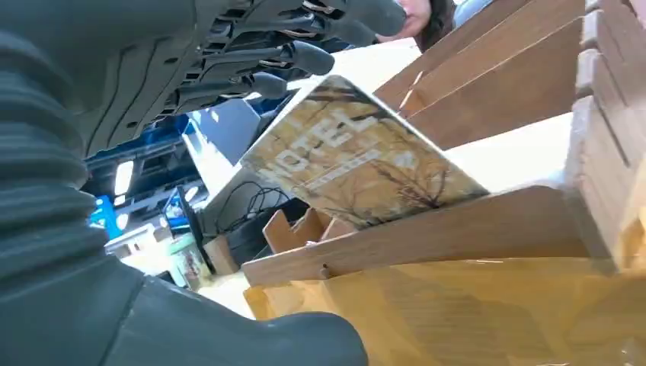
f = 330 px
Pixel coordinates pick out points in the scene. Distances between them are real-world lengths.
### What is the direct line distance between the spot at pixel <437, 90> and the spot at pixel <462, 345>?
Roughly 16.0 centimeters.

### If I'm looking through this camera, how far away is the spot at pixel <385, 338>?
Roughly 11.7 centimeters.

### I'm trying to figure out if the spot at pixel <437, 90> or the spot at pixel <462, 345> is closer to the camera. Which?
The spot at pixel <462, 345>.

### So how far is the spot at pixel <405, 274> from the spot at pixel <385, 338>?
Roughly 3.3 centimeters.

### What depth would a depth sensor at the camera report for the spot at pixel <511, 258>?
Roughly 7.4 centimeters.

